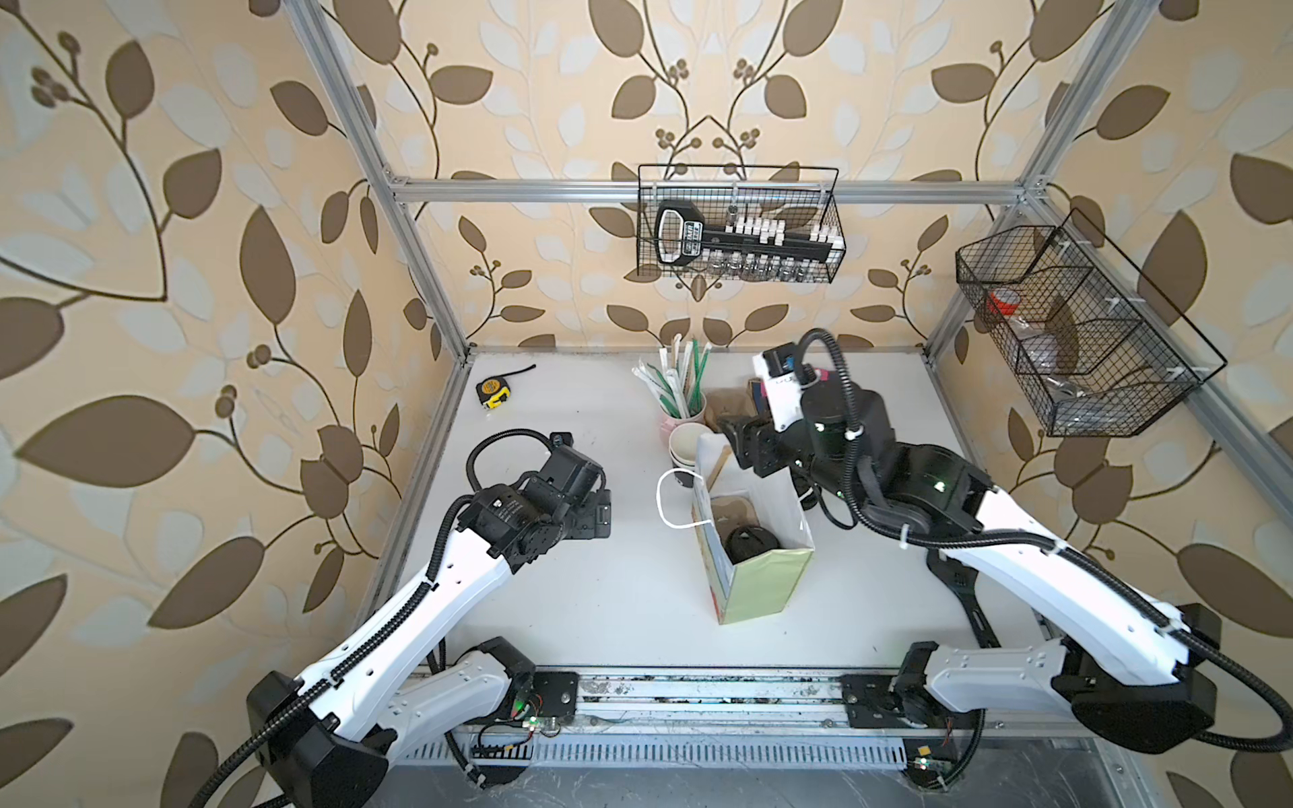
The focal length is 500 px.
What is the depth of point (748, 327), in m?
1.214
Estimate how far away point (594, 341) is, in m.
1.251
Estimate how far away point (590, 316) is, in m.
1.190
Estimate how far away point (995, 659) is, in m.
0.564
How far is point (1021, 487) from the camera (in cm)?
97.0
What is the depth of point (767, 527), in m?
0.834
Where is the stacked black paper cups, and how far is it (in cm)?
(682, 450), 89.8 cm
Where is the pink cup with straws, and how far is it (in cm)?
(673, 383), 88.4 cm
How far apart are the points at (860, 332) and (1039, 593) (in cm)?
88.1
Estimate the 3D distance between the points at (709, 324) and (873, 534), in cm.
82.6
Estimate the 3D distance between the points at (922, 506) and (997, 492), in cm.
7.4
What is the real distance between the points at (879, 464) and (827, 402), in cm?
7.3
